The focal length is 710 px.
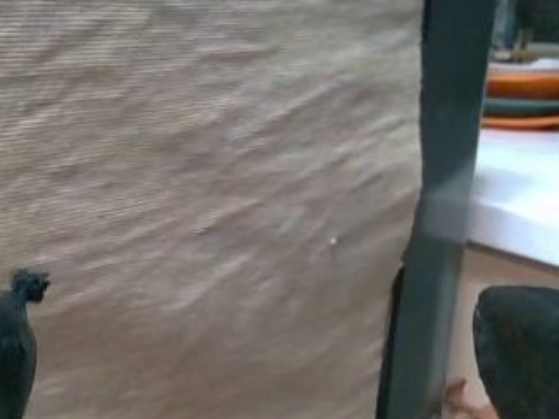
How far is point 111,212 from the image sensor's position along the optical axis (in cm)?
26.2

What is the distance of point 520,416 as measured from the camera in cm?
9.4

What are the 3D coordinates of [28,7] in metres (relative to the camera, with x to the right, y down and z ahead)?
(-0.081, -0.066, 0.221)

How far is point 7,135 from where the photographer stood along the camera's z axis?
0.745ft

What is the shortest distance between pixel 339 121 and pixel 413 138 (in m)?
0.064

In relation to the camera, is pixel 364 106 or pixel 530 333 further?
pixel 364 106

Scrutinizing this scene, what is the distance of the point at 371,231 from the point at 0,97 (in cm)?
21.8

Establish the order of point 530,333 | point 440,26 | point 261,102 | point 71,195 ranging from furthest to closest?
point 440,26
point 261,102
point 71,195
point 530,333

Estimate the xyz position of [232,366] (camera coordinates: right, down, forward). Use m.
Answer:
(-0.023, 0.076, 0.333)

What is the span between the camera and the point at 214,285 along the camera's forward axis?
0.308m

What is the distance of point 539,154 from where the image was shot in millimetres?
820

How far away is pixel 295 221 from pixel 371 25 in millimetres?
101

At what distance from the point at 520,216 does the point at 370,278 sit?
22.7 centimetres

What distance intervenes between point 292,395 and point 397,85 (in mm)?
173

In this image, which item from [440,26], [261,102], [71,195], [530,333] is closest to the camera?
[530,333]

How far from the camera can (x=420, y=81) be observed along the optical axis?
385 mm

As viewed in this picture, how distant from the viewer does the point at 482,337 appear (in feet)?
0.341

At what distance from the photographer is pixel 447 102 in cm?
41.6

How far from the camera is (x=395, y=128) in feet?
1.232

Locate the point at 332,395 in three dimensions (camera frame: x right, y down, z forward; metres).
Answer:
(0.030, 0.109, 0.409)

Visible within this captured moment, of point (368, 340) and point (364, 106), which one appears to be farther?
point (368, 340)

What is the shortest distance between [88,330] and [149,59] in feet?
0.352
